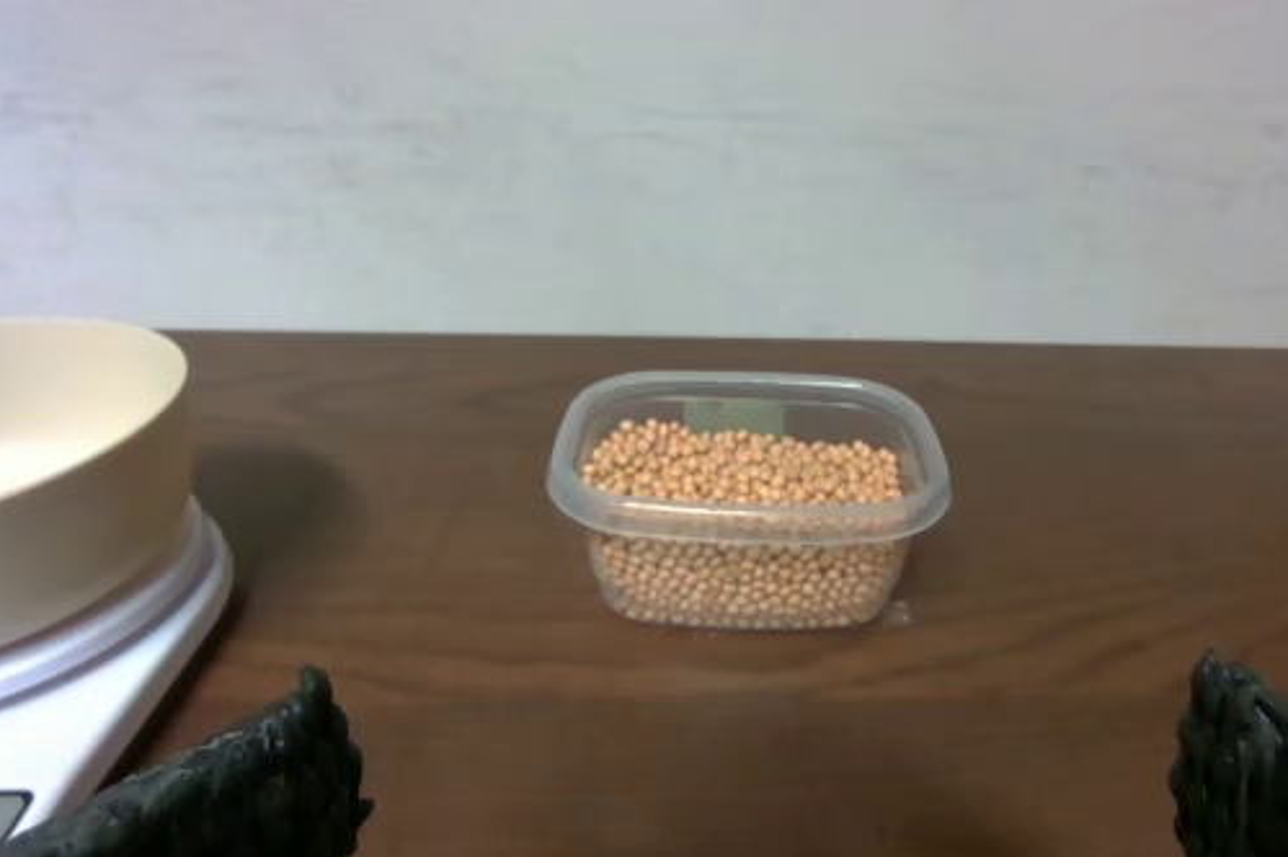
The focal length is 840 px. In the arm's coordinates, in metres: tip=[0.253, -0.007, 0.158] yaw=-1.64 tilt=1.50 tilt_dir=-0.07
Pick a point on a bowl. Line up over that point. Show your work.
Bowl: pixel (63, 424)
Going straight down, the gripper lands: below the picture
Error right in the picture ≈ -0.287 m
Error up in the picture ≈ 0.243 m
Picture right, in the arm's axes = (cos(yaw), sin(yaw)) = (cos(-1.64), sin(-1.64)) = (-0.069, -0.998)
Picture up, in the arm's axes = (-sin(yaw), cos(yaw)) = (0.998, -0.069)
Move = error right · picture right + error up · picture up = -0.287 · (-0.069, -0.998) + 0.243 · (0.998, -0.069) = (0.262, 0.270) m
Goal = tip + move = (0.253, -0.007) + (0.262, 0.270) = (0.515, 0.263) m
Distance to move = √(0.262² + 0.270²) = 0.376 m
Lined up already (within 0.02 m)? 0.376 ≥ 0.02, so no
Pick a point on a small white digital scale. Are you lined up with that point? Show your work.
Small white digital scale: pixel (45, 705)
Going straight down, the gripper lands: below the picture
Error right in the picture ≈ -0.232 m
Error up in the picture ≈ 0.133 m
Picture right, in the arm's axes = (cos(yaw), sin(yaw)) = (cos(-1.64), sin(-1.64)) = (-0.069, -0.998)
Picture up, in the arm's axes = (-sin(yaw), cos(yaw)) = (0.998, -0.069)
Move = error right · picture right + error up · picture up = -0.232 · (-0.069, -0.998) + 0.133 · (0.998, -0.069) = (0.149, 0.222) m
Goal = tip + move = (0.253, -0.007) + (0.149, 0.222) = (0.402, 0.215) m
Distance to move = √(0.149² + 0.222²) = 0.267 m
Lined up (within 0.02 m)? 0.267 ≥ 0.02, so no
